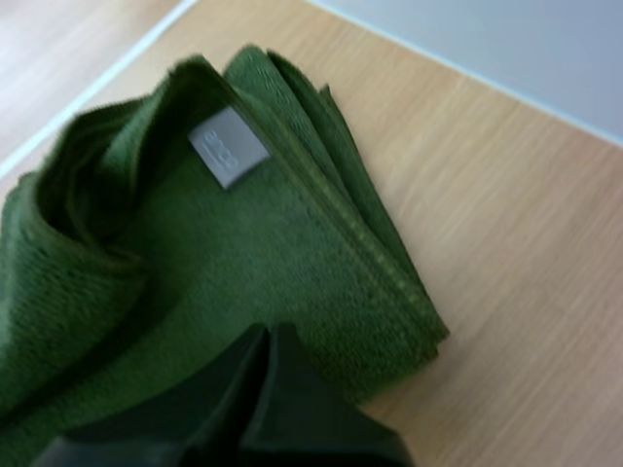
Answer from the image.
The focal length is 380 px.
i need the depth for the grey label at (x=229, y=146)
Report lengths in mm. 161 millimeters.
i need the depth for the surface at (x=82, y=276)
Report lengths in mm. 133 millimeters.
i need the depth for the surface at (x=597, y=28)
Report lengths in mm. 177 millimeters.
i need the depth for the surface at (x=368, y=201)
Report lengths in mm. 165 millimeters.
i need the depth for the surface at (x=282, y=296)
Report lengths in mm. 141 millimeters.
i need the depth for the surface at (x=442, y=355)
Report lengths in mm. 145 millimeters.
